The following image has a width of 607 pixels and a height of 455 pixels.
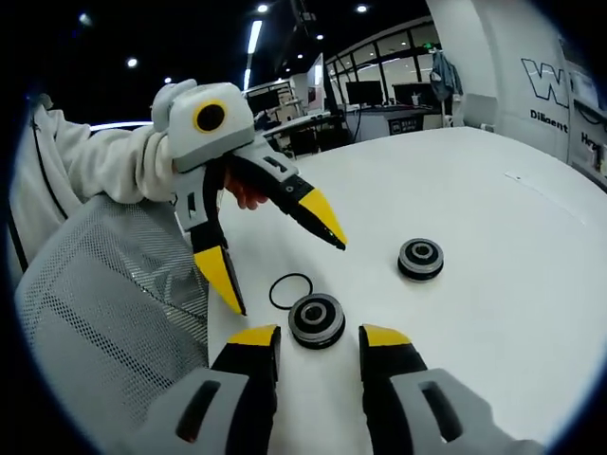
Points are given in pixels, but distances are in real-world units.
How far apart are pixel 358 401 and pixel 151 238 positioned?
28.3cm

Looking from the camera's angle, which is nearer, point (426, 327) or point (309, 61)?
point (426, 327)

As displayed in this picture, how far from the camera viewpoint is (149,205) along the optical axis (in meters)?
0.22

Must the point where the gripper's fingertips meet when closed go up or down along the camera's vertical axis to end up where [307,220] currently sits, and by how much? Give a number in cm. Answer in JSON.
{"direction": "up", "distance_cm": 7.1}

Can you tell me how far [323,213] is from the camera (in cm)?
14.5

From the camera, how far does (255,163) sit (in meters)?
0.16

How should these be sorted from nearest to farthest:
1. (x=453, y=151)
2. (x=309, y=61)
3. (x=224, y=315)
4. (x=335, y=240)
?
(x=335, y=240), (x=224, y=315), (x=453, y=151), (x=309, y=61)

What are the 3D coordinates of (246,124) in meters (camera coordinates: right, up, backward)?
(-0.056, 0.090, -0.143)

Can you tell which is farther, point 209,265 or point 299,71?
point 299,71

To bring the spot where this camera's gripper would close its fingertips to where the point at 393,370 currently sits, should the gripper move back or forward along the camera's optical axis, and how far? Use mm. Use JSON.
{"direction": "back", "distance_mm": 72}

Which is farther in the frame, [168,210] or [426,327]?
[168,210]

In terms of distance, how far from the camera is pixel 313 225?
0.15m

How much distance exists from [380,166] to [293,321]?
0.37 meters

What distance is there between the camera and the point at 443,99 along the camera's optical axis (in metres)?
1.58

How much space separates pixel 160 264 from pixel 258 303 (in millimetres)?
137

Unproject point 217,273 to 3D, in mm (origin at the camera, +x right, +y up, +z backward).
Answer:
(-61, -26, -114)

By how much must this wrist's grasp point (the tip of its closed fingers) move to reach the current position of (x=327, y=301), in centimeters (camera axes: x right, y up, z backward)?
(0.6, 1.0, -1.9)

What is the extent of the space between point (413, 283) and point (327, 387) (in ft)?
0.36

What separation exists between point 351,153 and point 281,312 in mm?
474

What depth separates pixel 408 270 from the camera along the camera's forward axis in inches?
6.09

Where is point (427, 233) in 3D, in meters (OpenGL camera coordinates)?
(0.127, -0.001, -0.200)

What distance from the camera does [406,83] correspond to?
7.823 feet

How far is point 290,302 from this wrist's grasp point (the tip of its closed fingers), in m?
0.05

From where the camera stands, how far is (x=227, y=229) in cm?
31.9

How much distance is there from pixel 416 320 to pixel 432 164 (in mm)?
357

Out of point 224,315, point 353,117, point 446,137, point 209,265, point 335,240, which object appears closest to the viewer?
point 209,265

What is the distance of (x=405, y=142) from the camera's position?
0.53m
